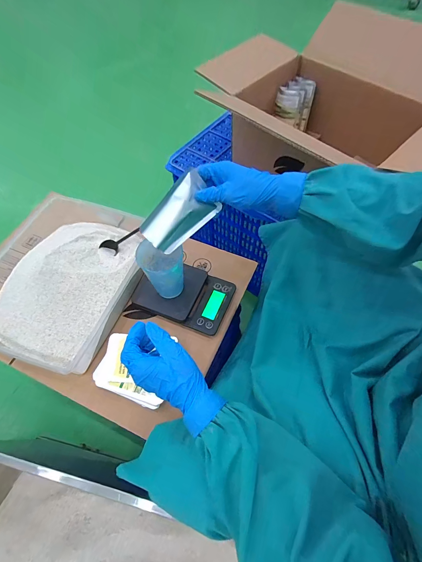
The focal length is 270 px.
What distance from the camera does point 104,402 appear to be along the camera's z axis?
47.4 cm

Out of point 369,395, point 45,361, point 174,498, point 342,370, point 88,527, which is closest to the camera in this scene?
point 174,498

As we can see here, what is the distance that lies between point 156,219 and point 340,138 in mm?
642

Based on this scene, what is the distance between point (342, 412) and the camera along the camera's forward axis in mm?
381

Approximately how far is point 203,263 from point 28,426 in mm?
1182

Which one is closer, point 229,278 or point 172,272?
point 172,272

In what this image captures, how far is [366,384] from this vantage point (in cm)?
40.1

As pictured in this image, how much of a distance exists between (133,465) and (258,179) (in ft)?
1.484

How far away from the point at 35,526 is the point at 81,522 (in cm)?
10.7

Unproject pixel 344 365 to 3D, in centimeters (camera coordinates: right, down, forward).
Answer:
(22.4, 14.6, 43.1)

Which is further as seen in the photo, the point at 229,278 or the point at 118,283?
the point at 229,278

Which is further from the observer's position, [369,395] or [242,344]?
[242,344]

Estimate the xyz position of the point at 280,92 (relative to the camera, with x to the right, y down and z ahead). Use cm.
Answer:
(18.3, -47.8, 75.1)

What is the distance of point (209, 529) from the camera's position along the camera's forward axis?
0.301m

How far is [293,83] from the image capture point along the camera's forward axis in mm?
770

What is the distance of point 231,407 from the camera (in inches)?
12.79

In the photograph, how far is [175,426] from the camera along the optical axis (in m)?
0.404

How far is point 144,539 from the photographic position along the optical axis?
1.821ft

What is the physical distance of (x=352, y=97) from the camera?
2.343 ft

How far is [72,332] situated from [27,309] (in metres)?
0.104

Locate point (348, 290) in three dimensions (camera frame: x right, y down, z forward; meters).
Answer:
(0.250, 0.023, 0.481)

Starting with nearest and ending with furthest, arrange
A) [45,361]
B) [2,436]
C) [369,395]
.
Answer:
[369,395], [45,361], [2,436]

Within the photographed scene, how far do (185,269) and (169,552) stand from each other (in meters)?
0.636
